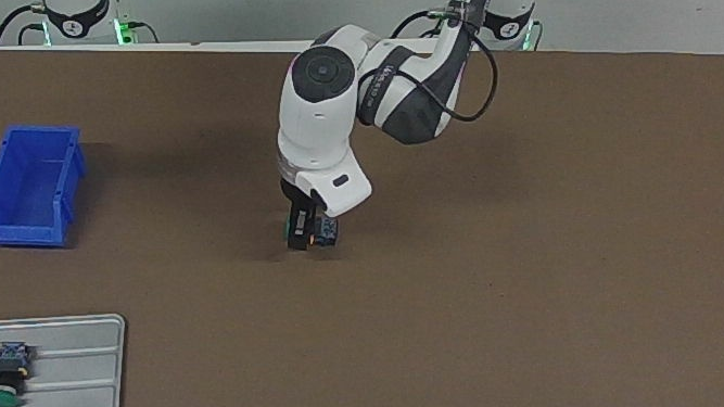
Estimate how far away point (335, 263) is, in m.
0.991
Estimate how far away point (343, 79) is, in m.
0.710
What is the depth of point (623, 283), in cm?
97.0
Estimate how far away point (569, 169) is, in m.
1.092
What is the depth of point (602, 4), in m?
1.994
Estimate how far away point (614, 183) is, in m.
1.075
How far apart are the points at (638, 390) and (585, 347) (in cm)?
8.0
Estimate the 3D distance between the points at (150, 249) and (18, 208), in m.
0.219
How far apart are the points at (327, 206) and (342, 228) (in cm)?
22.2
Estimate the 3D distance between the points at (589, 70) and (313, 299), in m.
0.696
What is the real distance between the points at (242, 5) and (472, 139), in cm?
102.2
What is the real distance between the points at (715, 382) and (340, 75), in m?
0.670
